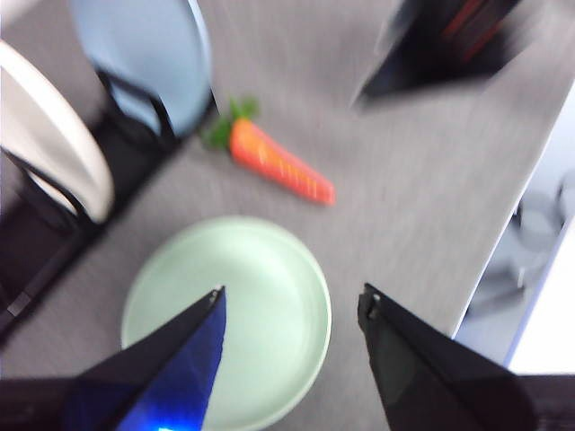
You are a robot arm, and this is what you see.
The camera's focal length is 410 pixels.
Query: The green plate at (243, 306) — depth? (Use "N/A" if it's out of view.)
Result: I'd estimate 40.2 centimetres.
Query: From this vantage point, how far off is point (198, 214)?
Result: Its depth is about 45.4 centimetres.
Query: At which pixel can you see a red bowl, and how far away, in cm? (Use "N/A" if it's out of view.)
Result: N/A
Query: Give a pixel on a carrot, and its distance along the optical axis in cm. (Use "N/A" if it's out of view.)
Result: (279, 165), 44.1 centimetres
